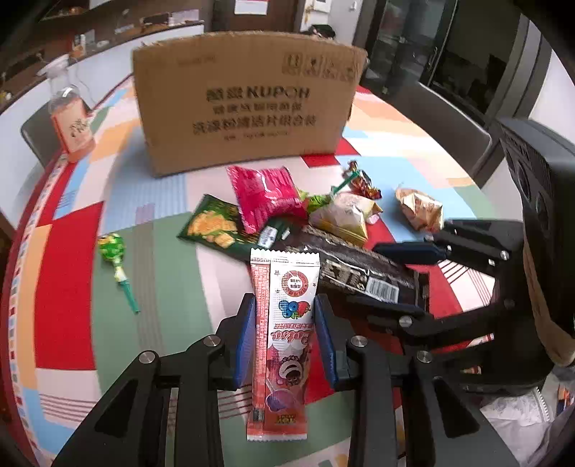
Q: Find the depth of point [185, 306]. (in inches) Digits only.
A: 5.9
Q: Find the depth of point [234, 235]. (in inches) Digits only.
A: 7.0
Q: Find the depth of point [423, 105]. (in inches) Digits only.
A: 19.7
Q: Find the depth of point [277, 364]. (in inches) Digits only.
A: 4.4
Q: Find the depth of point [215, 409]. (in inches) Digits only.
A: 2.1
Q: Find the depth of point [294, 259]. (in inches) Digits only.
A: 4.8
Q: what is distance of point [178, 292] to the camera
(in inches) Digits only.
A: 6.1
